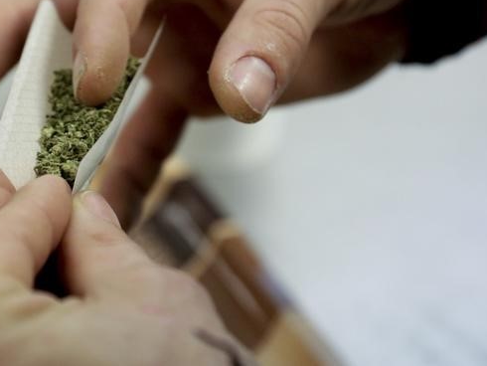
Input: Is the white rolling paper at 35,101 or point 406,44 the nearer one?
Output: The white rolling paper at 35,101, by the look of it.
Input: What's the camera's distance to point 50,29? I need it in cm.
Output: 42.6 centimeters.
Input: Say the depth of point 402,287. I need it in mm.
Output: It's about 601 millimeters away.
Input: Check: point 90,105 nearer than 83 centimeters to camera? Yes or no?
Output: Yes.
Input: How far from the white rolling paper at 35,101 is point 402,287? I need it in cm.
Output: Around 25.4 centimeters, point to point.
